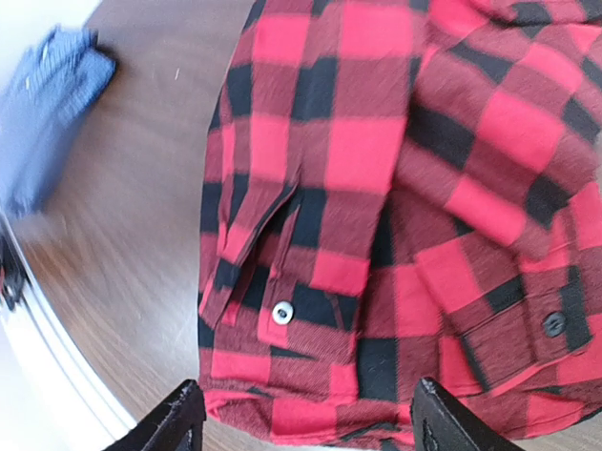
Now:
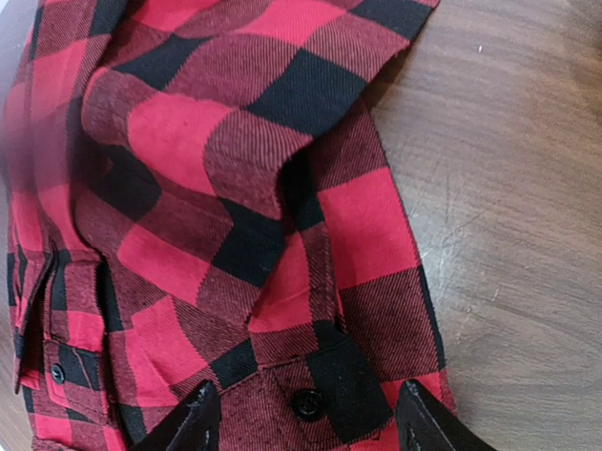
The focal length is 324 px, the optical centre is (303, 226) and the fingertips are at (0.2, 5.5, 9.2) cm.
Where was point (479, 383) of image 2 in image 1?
out of view
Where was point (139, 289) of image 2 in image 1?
[430, 229]
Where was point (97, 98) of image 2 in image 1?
[447, 72]
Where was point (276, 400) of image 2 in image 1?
[535, 321]
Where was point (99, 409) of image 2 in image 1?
[342, 350]
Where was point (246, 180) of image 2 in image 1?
[577, 169]
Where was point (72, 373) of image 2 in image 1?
[310, 313]
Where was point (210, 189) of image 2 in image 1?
[541, 168]
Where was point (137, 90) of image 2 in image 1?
[489, 80]
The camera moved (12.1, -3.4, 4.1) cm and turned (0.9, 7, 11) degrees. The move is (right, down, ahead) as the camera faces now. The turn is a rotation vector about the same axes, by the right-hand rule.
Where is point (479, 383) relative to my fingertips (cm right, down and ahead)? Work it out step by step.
In image 1: out of view, so can't triangulate
Depth ≈ 10.2 cm
Right of the camera ≈ 6.8 cm
Down from the camera ≈ 6.1 cm
Offset = (right, down, depth) − fingertips = (6.8, 6.1, 10.2) − (0.2, 5.5, 9.2) = (6.6, 0.6, 1.0) cm
Between the fingers? no
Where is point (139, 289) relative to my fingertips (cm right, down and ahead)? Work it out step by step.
In image 1: (430, 229)
Lens distortion: too large to triangulate
Depth ≈ 13.4 cm
Right of the camera ≈ -7.5 cm
Down from the camera ≈ 2.9 cm
Offset = (right, down, depth) − fingertips = (-7.5, 2.9, 13.4) − (0.2, 5.5, 9.2) = (-7.7, -2.6, 4.2) cm
Between the fingers? no
